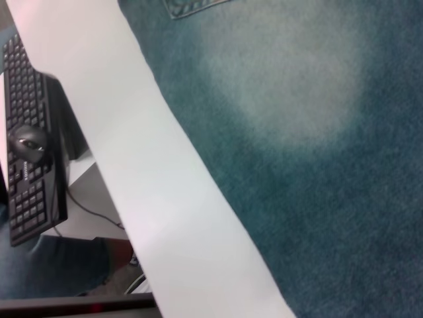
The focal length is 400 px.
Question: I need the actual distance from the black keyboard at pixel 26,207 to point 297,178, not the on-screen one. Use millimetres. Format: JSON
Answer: {"value_mm": 594}

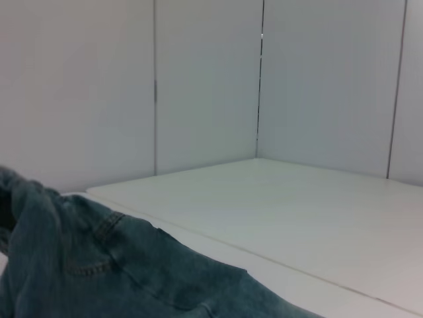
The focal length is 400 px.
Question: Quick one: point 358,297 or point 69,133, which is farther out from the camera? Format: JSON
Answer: {"value": "point 69,133"}

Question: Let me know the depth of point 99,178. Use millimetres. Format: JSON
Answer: {"value_mm": 806}

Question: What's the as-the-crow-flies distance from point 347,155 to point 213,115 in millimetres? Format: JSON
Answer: {"value_mm": 360}

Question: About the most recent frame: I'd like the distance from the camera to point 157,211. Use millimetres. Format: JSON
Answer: {"value_mm": 659}

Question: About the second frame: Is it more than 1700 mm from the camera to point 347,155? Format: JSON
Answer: {"value": false}

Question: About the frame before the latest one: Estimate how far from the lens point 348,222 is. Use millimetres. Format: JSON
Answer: {"value_mm": 216}

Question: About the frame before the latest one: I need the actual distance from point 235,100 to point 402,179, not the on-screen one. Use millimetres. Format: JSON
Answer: {"value_mm": 116}

